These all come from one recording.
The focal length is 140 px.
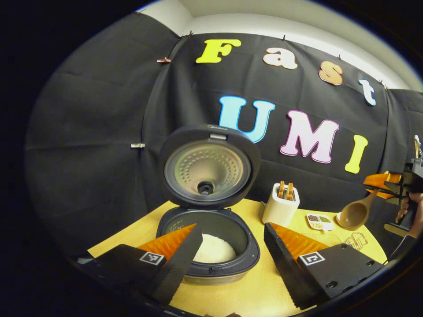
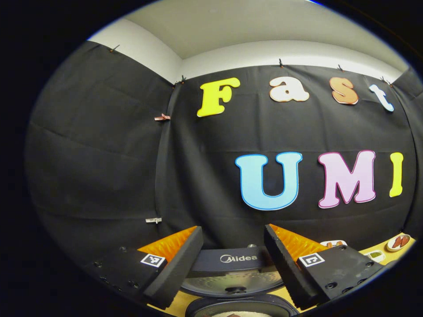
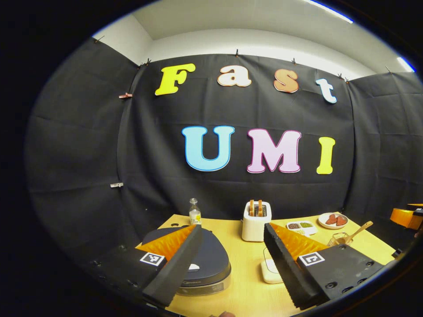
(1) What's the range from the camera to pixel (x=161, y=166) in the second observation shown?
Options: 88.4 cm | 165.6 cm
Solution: 88.4 cm
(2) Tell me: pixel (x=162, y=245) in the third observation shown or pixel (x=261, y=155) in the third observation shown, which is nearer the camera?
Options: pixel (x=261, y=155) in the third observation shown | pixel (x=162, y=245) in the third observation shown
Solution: pixel (x=162, y=245) in the third observation shown
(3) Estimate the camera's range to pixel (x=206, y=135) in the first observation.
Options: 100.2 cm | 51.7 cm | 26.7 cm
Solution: 26.7 cm
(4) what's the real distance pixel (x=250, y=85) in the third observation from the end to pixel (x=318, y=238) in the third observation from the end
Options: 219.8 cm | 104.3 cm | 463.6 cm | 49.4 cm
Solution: 104.3 cm
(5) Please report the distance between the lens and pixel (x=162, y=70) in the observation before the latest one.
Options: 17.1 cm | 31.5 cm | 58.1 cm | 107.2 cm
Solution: 107.2 cm
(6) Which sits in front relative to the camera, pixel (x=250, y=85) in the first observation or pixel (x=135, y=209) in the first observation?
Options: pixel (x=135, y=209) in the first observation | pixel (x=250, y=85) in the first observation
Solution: pixel (x=250, y=85) in the first observation
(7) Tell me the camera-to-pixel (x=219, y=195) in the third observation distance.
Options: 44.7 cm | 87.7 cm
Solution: 87.7 cm
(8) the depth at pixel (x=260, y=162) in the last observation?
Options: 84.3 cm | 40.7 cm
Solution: 84.3 cm
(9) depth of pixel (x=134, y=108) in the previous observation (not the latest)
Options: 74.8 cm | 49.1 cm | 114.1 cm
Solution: 74.8 cm
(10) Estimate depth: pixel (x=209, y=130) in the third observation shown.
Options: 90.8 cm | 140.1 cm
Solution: 90.8 cm
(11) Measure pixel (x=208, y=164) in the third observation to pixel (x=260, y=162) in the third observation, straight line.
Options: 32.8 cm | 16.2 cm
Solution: 32.8 cm
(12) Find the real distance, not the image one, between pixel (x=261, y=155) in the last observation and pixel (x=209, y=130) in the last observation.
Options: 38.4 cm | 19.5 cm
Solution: 38.4 cm
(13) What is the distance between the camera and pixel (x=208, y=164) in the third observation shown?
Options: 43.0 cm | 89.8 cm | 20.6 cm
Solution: 89.8 cm
